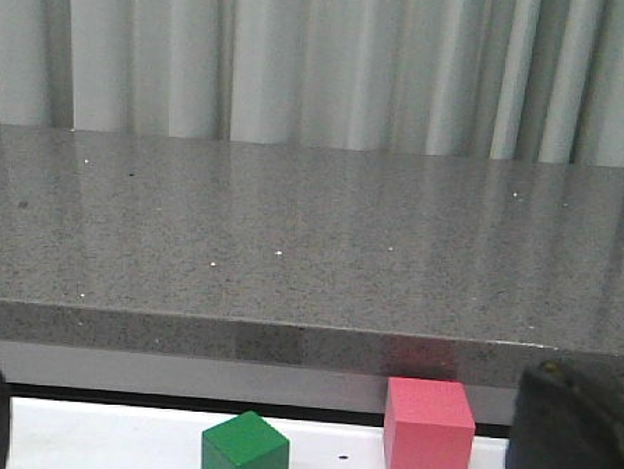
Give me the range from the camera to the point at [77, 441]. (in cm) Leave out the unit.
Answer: 56.0
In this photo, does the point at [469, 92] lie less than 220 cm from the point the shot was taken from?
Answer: Yep.
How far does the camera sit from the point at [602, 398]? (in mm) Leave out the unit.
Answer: 83
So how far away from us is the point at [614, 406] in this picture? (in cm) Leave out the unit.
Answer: 8.1
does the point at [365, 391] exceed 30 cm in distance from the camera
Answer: Yep.
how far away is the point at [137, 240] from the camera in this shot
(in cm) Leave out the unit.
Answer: 72.7
